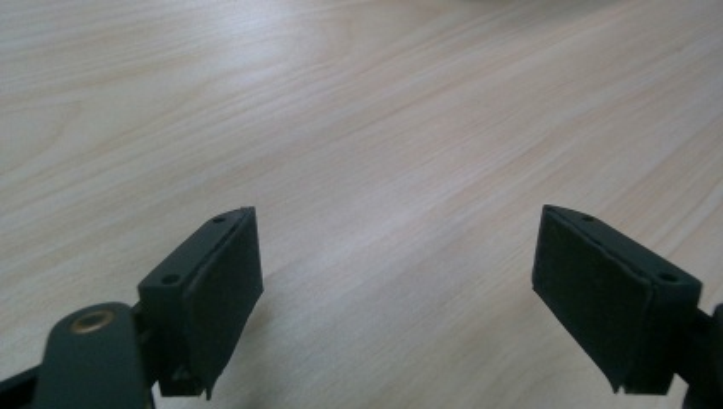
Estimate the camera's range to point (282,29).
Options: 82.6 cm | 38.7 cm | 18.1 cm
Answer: 18.1 cm
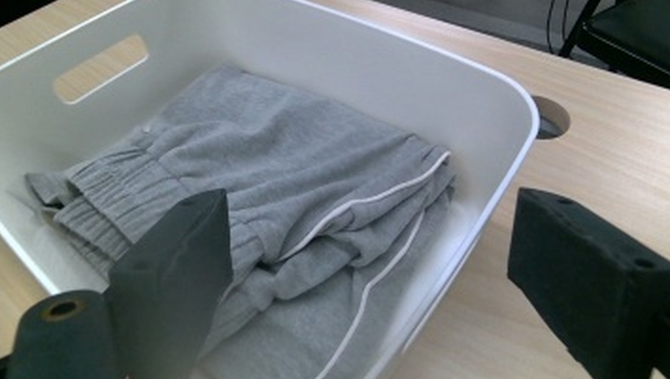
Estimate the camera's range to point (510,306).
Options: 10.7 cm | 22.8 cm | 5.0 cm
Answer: 22.8 cm
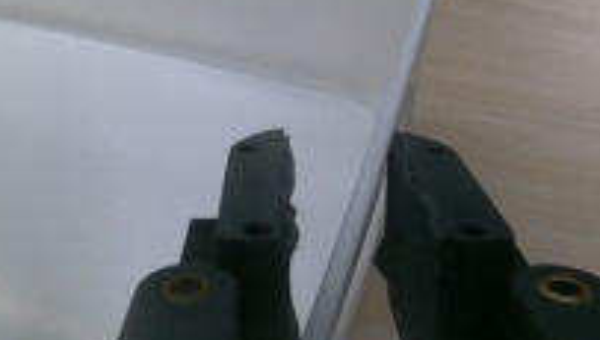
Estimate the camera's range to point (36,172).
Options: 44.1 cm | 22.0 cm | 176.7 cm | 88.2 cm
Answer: 22.0 cm
